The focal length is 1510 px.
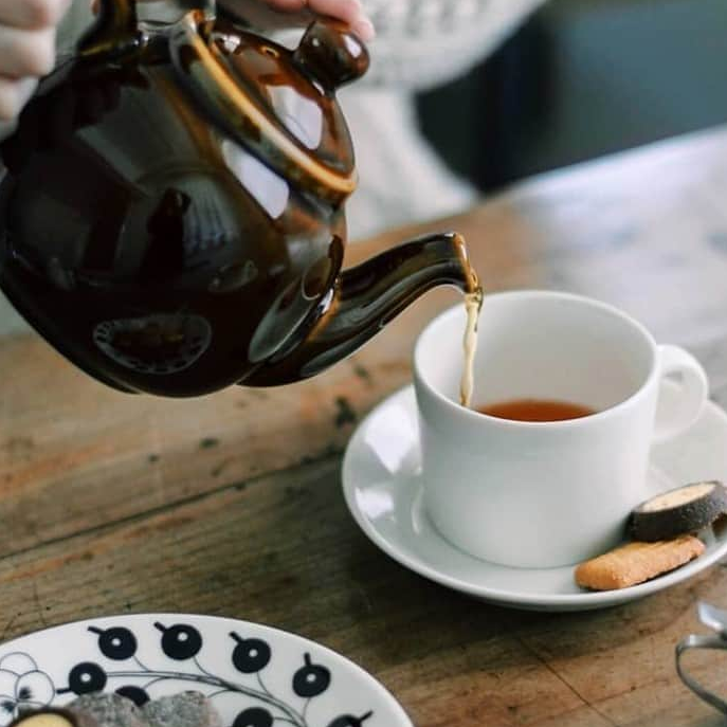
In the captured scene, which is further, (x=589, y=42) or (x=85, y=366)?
(x=589, y=42)

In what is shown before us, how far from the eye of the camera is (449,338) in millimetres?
895

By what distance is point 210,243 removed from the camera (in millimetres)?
675

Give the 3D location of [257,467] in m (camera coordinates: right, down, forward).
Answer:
(-0.07, 0.07, 0.95)

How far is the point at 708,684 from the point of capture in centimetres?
75

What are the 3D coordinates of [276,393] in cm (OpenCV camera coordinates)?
(-6, 2, 102)

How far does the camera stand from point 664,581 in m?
0.78

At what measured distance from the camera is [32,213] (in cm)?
68

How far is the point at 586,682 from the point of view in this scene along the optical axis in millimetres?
760

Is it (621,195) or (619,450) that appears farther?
(621,195)

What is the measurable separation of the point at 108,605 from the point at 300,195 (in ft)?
0.91

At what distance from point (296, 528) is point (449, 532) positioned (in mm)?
98

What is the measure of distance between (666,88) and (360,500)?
2.00m

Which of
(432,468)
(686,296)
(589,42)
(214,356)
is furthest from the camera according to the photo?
(589,42)

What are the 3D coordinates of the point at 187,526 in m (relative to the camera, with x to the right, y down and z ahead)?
(-0.10, 0.10, 0.90)

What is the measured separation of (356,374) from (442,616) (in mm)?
263

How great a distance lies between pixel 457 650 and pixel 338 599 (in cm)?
8

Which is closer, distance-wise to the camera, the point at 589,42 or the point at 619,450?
the point at 619,450

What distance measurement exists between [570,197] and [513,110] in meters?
0.93

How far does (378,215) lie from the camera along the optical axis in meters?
1.41

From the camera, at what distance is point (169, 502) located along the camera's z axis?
92 centimetres

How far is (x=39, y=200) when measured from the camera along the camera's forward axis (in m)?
0.68

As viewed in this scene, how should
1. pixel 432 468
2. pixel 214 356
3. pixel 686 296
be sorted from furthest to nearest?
pixel 686 296 > pixel 432 468 > pixel 214 356
